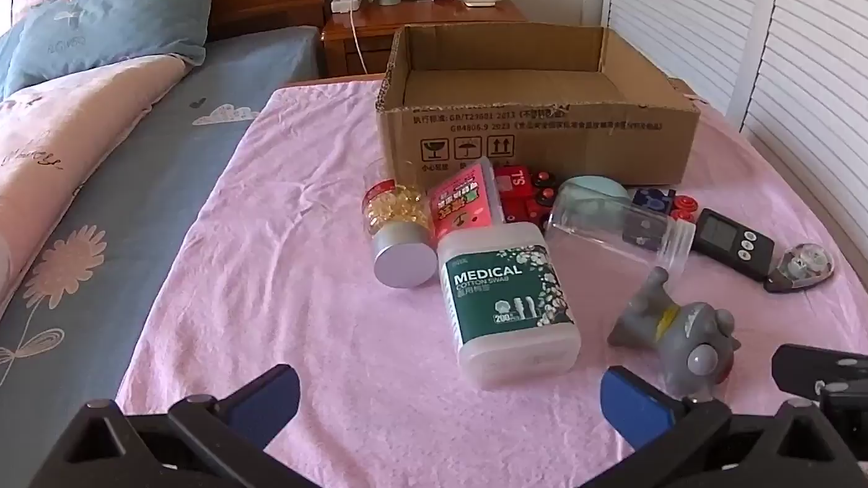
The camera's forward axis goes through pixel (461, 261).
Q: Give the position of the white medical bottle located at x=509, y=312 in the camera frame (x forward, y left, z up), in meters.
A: 0.228, -0.029, -0.026
